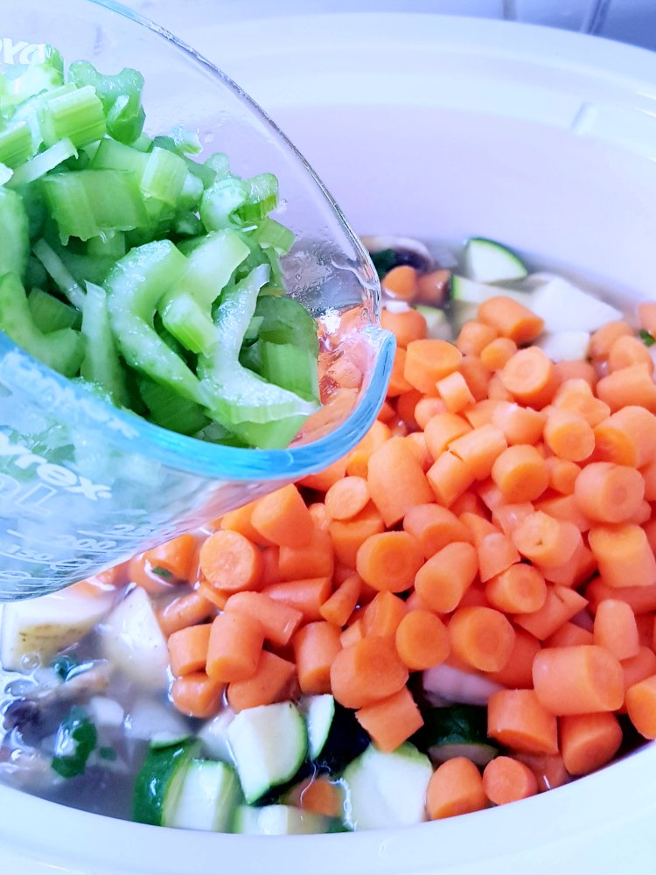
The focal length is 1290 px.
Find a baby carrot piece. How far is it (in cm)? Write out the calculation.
Location: (578, 680)
Edges: (533, 675), (623, 685)
Apparent span = sqrt((623 - 533)**2 + (685 - 675)**2) = 91 px
Actual span ~ 2.2 cm
Distance from the camera = focal length * actual span / apparent span = 1290 * 2.2 / 91 = 31.2 cm
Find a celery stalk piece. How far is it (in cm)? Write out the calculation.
Location: (140, 315)
Edges: (135, 248), (164, 385)
Apparent span = sqrt((164 - 135)**2 + (385 - 248)**2) = 140 px
Actual span ~ 2.6 cm
Distance from the camera = focal length * actual span / apparent span = 1290 * 2.6 / 140 = 24.0 cm
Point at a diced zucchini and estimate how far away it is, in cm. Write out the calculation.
Location: (267, 746)
Edges: (249, 802), (282, 702)
Apparent span = sqrt((282 - 249)**2 + (802 - 702)**2) = 105 px
Actual span ~ 2.6 cm
Distance from the camera = focal length * actual span / apparent span = 1290 * 2.6 / 105 = 31.9 cm
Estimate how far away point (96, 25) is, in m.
0.299
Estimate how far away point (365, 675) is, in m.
0.322
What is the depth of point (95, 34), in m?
0.301
